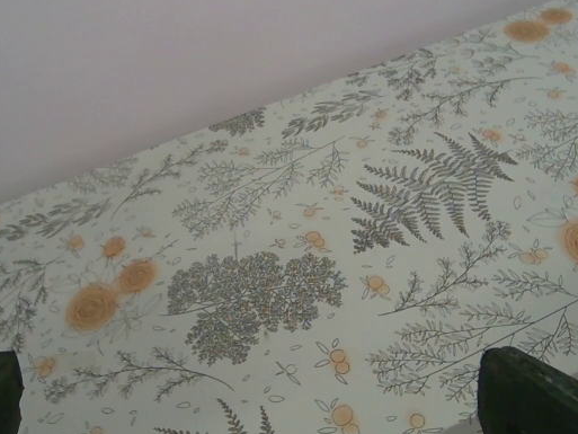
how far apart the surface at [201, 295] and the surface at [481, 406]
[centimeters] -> Just about 27.9 centimeters.
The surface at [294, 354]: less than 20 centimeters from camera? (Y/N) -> N.
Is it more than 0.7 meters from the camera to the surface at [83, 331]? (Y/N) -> N.
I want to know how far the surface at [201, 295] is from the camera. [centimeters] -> Close to 35.8 centimeters.
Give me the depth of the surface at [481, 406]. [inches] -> Depth: 3.9 inches.
